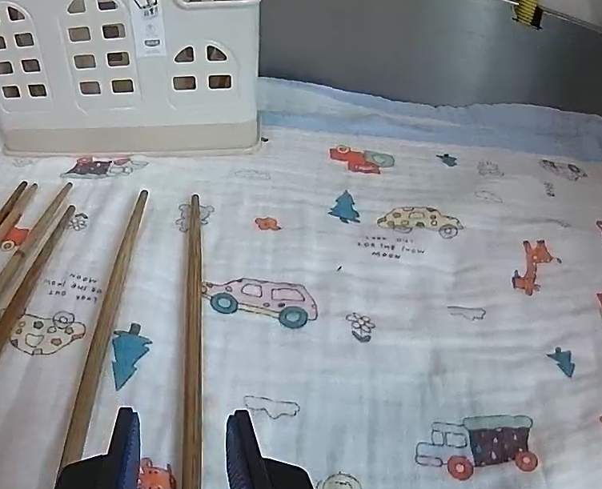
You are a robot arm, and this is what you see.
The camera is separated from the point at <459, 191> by 320 mm.
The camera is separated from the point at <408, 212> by 295 mm.
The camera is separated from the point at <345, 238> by 271 mm.
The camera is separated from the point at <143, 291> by 225 mm.
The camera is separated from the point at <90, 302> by 216 mm.
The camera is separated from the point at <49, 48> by 264 mm.
